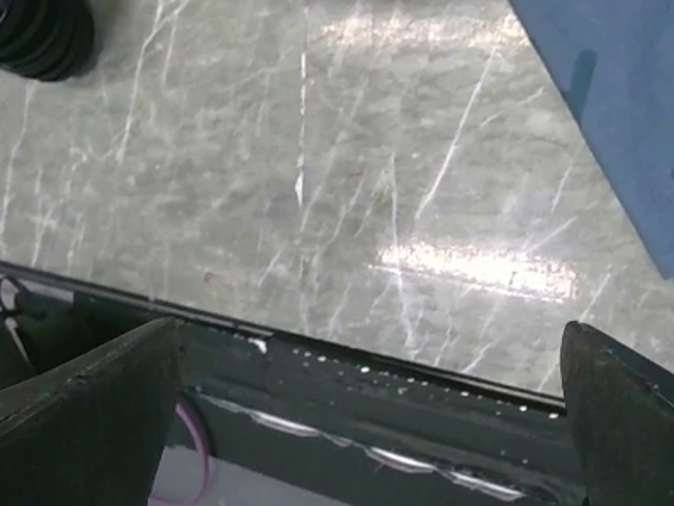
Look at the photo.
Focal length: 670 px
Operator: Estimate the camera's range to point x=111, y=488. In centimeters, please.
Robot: 11.8 cm.
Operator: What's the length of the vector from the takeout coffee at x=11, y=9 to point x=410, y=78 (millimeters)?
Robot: 306 mm.
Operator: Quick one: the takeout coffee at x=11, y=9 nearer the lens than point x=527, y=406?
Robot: No.
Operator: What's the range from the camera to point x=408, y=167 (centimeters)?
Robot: 45.4 cm.
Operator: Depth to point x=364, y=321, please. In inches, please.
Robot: 19.5 in.
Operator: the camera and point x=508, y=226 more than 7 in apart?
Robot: Yes.
